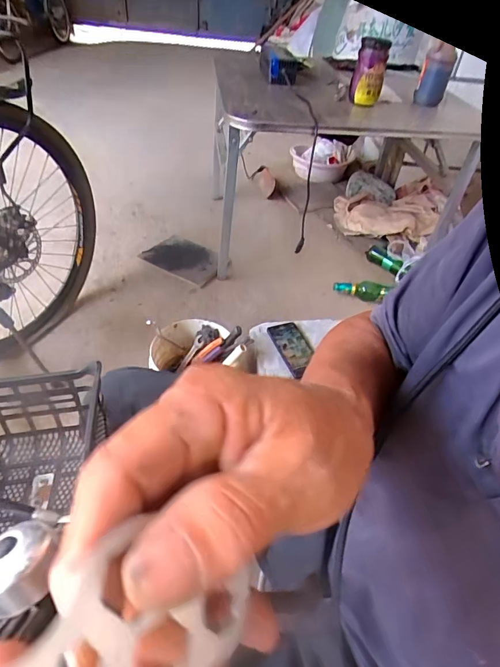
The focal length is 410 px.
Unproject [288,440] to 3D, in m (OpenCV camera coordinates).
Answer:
(0.012, 0.034, 0.130)

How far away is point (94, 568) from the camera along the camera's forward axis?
99 mm

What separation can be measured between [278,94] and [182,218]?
809 mm

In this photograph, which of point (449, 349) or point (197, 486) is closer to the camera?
point (197, 486)

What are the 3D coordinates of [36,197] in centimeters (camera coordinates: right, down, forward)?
(-55.6, -35.3, 106.2)

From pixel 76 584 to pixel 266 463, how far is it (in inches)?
2.23

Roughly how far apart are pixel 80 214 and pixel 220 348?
0.642m

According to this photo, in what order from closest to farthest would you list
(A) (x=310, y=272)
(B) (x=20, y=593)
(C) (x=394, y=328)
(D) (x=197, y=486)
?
1. (D) (x=197, y=486)
2. (B) (x=20, y=593)
3. (C) (x=394, y=328)
4. (A) (x=310, y=272)

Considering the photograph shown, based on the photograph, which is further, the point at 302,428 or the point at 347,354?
the point at 347,354

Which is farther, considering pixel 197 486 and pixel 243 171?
pixel 243 171

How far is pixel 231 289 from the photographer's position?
1.425 meters

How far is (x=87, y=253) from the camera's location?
1.309 meters

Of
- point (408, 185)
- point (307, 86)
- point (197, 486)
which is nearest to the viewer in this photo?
point (197, 486)

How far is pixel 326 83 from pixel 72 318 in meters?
1.062

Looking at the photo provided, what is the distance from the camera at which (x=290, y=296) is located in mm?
1444

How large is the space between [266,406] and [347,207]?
5.430 feet

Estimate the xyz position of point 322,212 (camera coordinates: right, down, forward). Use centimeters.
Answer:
(31.6, -52.3, 176.9)

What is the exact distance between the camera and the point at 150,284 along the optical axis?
145.1 centimetres

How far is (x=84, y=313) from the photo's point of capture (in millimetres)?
1302

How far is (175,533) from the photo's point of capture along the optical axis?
0.102 meters

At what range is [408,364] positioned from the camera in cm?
32.4

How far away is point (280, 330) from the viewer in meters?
1.003

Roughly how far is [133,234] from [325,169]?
0.901 m
